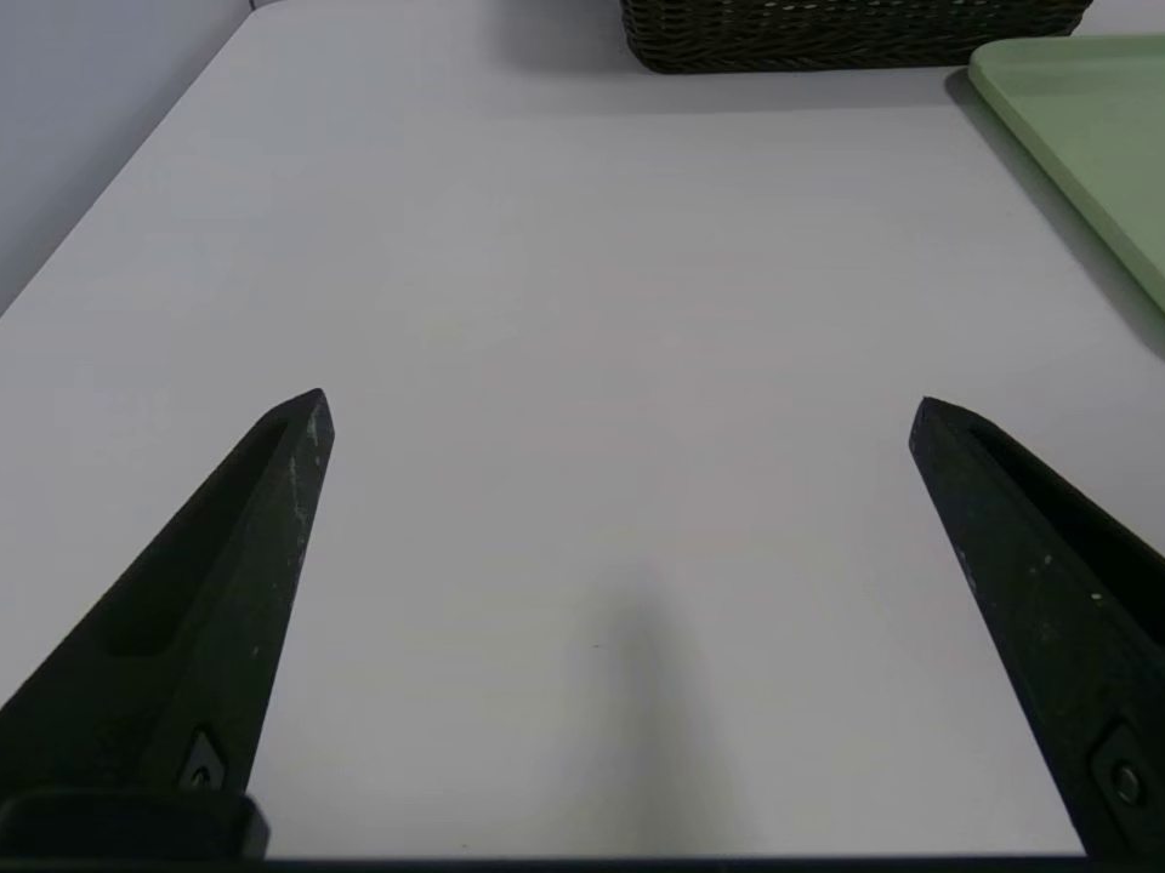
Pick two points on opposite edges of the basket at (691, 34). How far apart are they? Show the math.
Actual span ~ 20.6 cm
Opposite edges: (628, 36), (1018, 36)
Apparent span = 1018 - 628 = 390 px
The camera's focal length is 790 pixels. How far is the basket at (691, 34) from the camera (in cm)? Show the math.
Distance = focal length * actual span / apparent span = 790 * 20.6 / 390 = 41.7 cm
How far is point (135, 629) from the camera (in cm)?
7.6
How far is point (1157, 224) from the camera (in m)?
0.303
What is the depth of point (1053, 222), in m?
0.311
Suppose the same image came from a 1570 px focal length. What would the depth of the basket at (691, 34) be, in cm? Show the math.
Distance = focal length * actual span / apparent span = 1570 * 20.6 / 390 = 82.9 cm
